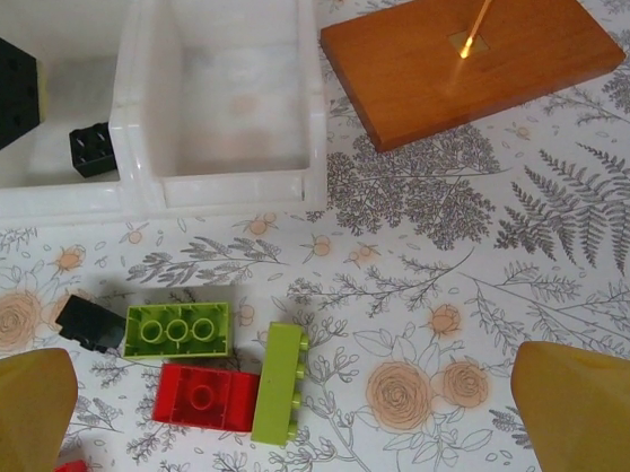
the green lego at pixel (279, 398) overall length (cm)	6.3
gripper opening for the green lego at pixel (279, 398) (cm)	2.0
